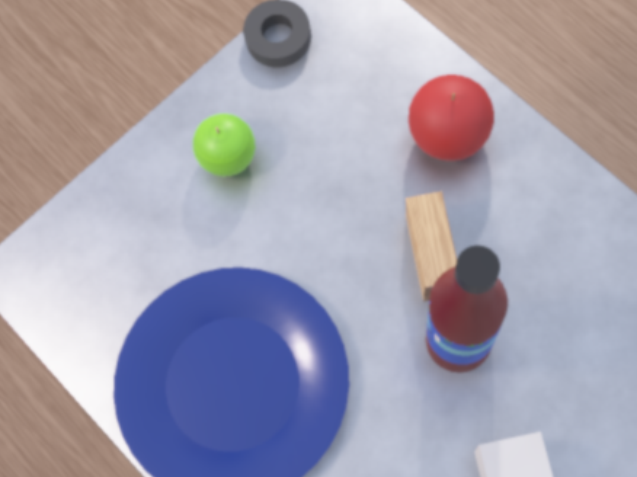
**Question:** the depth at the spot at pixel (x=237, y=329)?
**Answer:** about 87.1 centimeters

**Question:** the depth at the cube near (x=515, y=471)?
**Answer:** about 76.4 centimeters

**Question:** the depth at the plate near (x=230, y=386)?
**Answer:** about 85.5 centimeters

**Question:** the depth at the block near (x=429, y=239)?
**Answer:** about 83.8 centimeters

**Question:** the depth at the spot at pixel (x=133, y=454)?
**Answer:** about 83.3 centimeters

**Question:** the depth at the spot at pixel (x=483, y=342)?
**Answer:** about 73.6 centimeters

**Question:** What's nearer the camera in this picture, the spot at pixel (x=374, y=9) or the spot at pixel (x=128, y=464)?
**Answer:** the spot at pixel (x=374, y=9)

